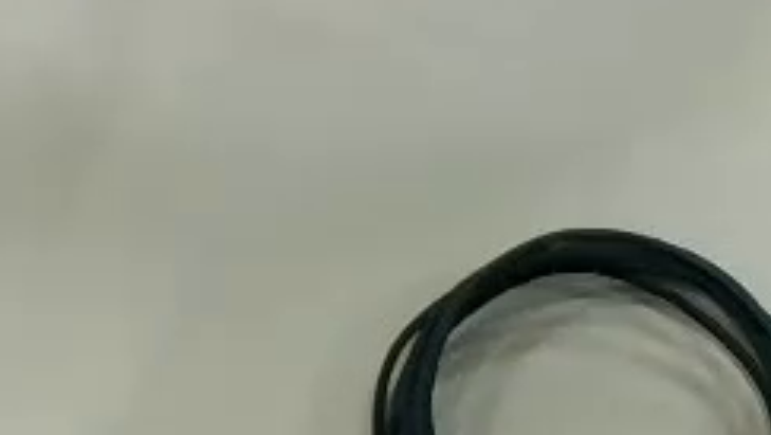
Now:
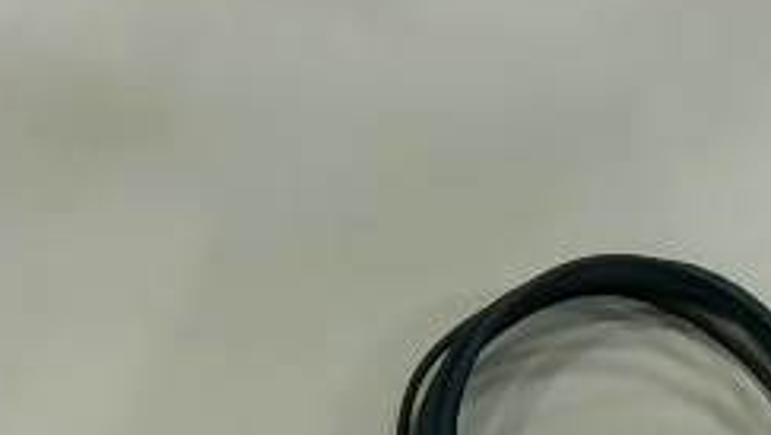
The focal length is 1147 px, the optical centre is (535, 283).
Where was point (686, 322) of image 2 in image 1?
[659, 297]
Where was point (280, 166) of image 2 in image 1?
[256, 157]
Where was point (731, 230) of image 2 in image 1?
[700, 209]
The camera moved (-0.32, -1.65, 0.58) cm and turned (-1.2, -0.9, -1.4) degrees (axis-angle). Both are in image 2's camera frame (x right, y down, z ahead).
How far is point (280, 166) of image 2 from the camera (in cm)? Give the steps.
In image 1: (256, 157)
Lens distortion: small
Without the rotation = (256, 157) rotated by (1.2, 0.9, 1.4) degrees = (278, 127)
Parallax in y = 127 − 166 = -39 px
Pixels from centre = 127 − 283 = -156 px
Depth = (focal length × move down − pixels from centre × move ahead) ÷ parallax = (1147 × (-1.65) − (-156) × 0.58) ÷ (-39) = (-1892.55 − (-90.48)) ÷ (-39) = -1802.07 ÷ (-39) = 46.2 cm
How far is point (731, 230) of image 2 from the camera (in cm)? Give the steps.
In image 1: (700, 209)
Lens distortion: small
Without the rotation = (700, 209) rotated by (1.2, 0.9, 1.4) degrees = (721, 189)
Parallax in y = 189 − 230 = -41 px
Pixels from centre = 189 − 283 = -94 px
Depth = (focal length × move down − pixels from centre × move ahead) ÷ parallax = (1147 × (-1.65) − (-94) × 0.58) ÷ (-41) = (-1892.55 − (-54.52)) ÷ (-41) = -1838.03 ÷ (-41) = 44.8 cm
